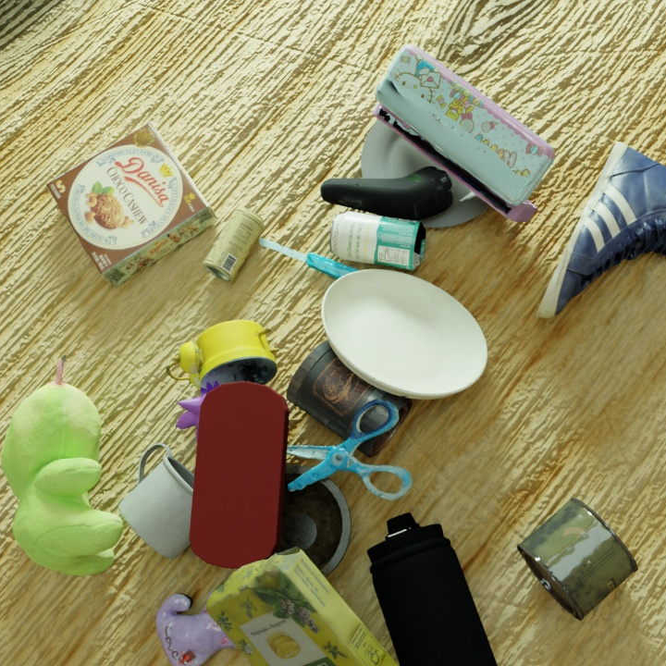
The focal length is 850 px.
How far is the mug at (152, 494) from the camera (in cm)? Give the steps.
Edge pixels: (162, 443), (162, 556)
Real size ~ 11.5 cm
Size in pixels = 556 - 443 = 113 px
Distance from the camera = focal length * real size / size in pixels = 850 * 11.5 / 113 = 86.5 cm
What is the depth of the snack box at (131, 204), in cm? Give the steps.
Edge pixels: (81, 245), (190, 176)
Real size ~ 15.1 cm
Size in pixels = sqrt((190 - 81)**2 + (245 - 176)**2) = 129 px
Distance from the camera = focal length * real size / size in pixels = 850 * 15.1 / 129 = 99.5 cm
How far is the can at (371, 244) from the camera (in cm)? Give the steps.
Edge pixels: (330, 233), (424, 247)
Real size ~ 10.7 cm
Size in pixels = sqrt((424 - 330)**2 + (247 - 233)**2) = 95 px
Distance from the camera = focal length * real size / size in pixels = 850 * 10.7 / 95 = 95.7 cm
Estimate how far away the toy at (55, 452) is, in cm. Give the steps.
Edge pixels: (61, 356), (109, 568)
Real size ~ 21.7 cm
Size in pixels = sqrt((109 - 61)**2 + (568 - 356)**2) = 217 px
Distance from the camera = focal length * real size / size in pixels = 850 * 21.7 / 217 = 85.0 cm
